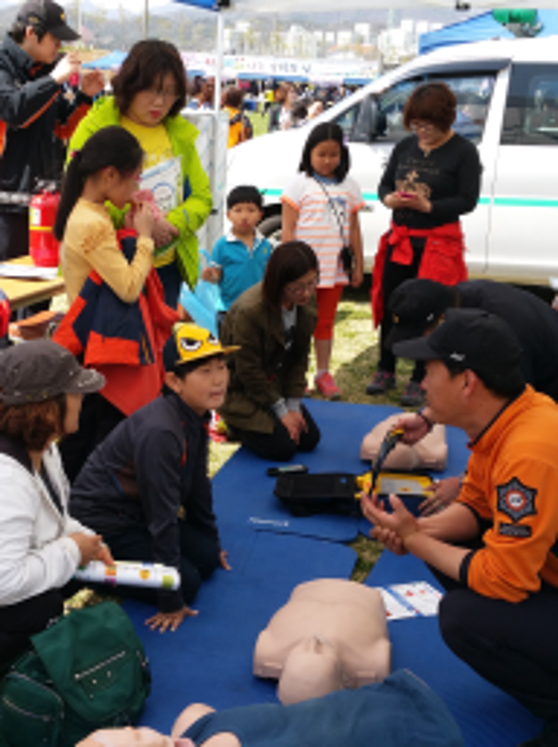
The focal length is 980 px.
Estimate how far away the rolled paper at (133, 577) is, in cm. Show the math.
Endpoints: (77, 569), (180, 578)
Real size ~ 30.8 cm
Size in pixels = sqrt((180 - 77)**2 + (578 - 569)**2) = 103 px
Distance = focal length * real size / size in pixels = 980 * 30.8 / 103 = 293.0 cm
